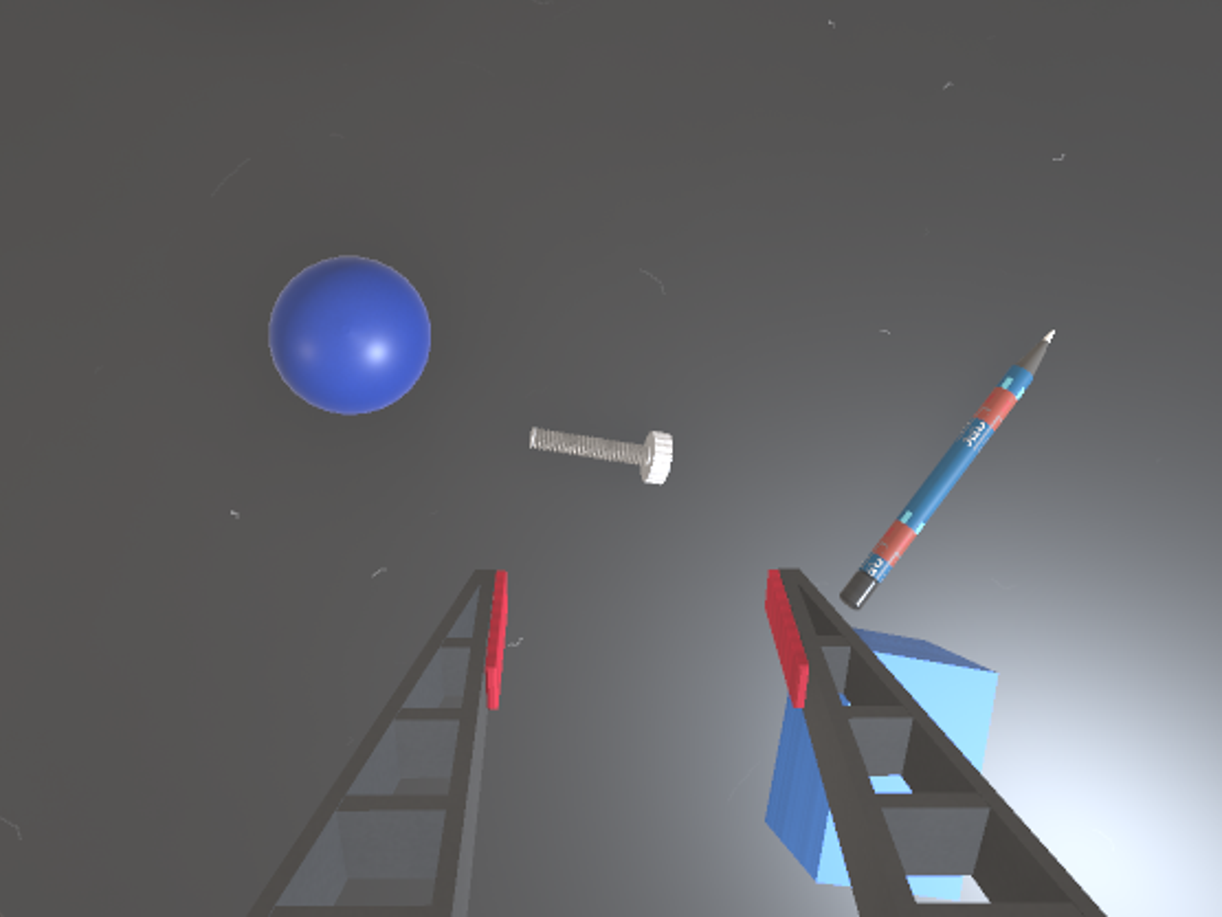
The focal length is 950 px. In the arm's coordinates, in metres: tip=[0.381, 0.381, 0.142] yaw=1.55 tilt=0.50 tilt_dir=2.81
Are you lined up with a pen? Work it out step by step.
Pen: at (941, 478)
Where the gripper would land: (542, 512)
Offset right in the image ≈ 0.118 m
Offset up in the image ≈ 0.008 m
Image right, in the arm's axes = (cos(yaw), sin(yaw)) = (cos(1.55), sin(1.55)) = (0.021, 1.000)
Image up, in the arm's axes = (-sin(yaw), cos(yaw)) = (-1.000, 0.021)
Move = offset right × image right + offset up × image up = 0.118 × (0.021, 1.000) + 0.008 × (-1.000, 0.021) = (-0.006, 0.118) m
Goal = tip + move = (0.381, 0.381) + (-0.006, 0.118) = (0.375, 0.499) m
Length of the move = √((-0.006)² + 0.118²) = 0.118 m
Lined up (within 0.02 m)? 0.118 ≥ 0.02, so no
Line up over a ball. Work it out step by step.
Ball: at (350, 335)
Where the gripper would land: (542, 512)
Offset right in the image ≈ -0.050 m
Offset up in the image ≈ 0.046 m
Image right, in the arm's axes = (cos(yaw), sin(yaw)) = (cos(1.55), sin(1.55)) = (0.021, 1.000)
Image up, in the arm's axes = (-sin(yaw), cos(yaw)) = (-1.000, 0.021)
Move = offset right × image right + offset up × image up = -0.050 × (0.021, 1.000) + 0.046 × (-1.000, 0.021) = (-0.047, -0.049) m
Goal = tip + move = (0.381, 0.381) + (-0.047, -0.049) = (0.334, 0.332) m
Length of the move = √((-0.047)² + (-0.049)²) = 0.068 m
Lined up before the move (within 0.02 m)? 0.068 ≥ 0.02, so no
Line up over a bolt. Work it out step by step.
Bolt: at (612, 449)
Where the gripper would land: (542, 512)
Offset right in the image ≈ 0.018 m
Offset up in the image ≈ 0.017 m
Image right, in the arm's axes = (cos(yaw), sin(yaw)) = (cos(1.55), sin(1.55)) = (0.021, 1.000)
Image up, in the arm's axes = (-sin(yaw), cos(yaw)) = (-1.000, 0.021)
Move = offset right × image right + offset up × image up = 0.018 × (0.021, 1.000) + 0.017 × (-1.000, 0.021) = (-0.017, 0.018) m
Goal = tip + move = (0.381, 0.381) + (-0.017, 0.018) = (0.364, 0.399) m
Length of the move = √((-0.017)² + 0.018²) = 0.025 m
Lined up before the move (within 0.02 m)? 0.025 ≥ 0.02, so no
